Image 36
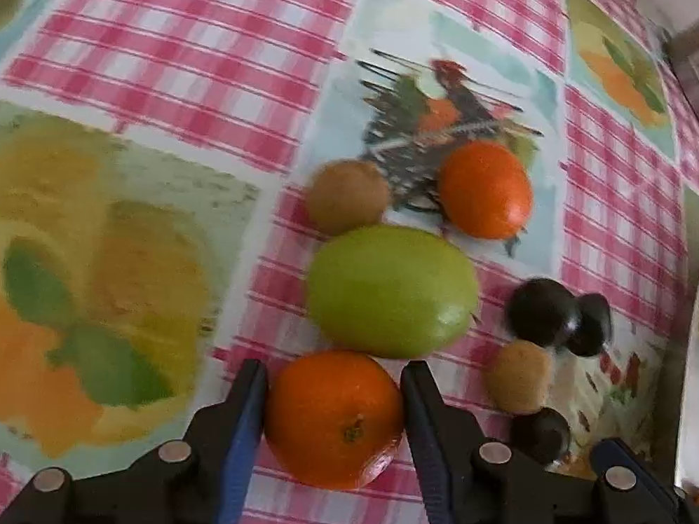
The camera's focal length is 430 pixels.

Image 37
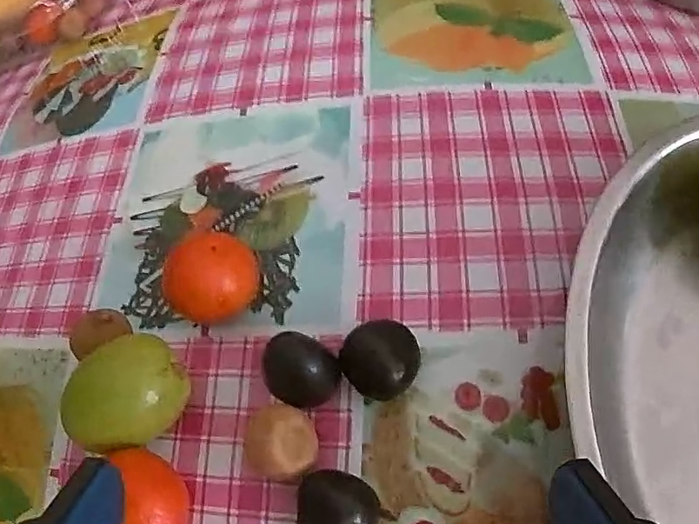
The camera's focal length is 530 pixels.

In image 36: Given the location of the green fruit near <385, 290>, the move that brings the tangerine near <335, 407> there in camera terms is 1.3 cm to the right, 2.9 cm up and 0.9 cm forward.
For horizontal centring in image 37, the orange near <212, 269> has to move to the right.
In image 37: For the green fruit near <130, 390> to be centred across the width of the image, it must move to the right.
